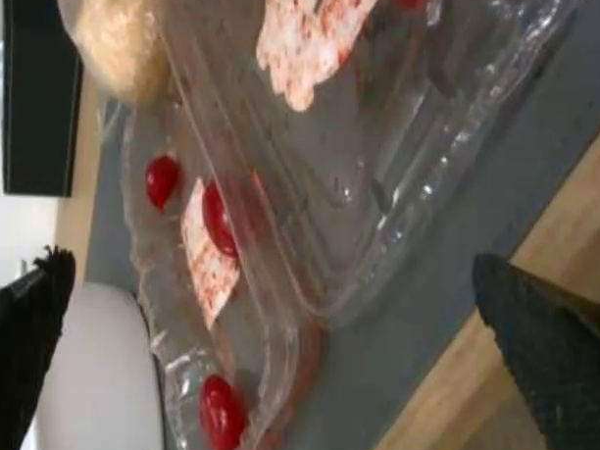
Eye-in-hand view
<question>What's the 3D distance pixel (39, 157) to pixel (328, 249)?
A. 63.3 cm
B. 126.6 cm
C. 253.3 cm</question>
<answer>A</answer>
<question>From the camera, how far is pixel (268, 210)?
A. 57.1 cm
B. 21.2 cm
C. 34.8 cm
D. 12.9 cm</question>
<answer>B</answer>
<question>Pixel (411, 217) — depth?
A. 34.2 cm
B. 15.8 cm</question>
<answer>B</answer>
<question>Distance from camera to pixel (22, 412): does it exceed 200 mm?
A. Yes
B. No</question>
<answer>B</answer>
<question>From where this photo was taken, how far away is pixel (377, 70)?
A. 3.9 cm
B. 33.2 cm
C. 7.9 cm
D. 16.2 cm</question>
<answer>D</answer>
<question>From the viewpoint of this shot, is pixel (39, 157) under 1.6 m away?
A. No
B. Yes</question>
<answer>B</answer>
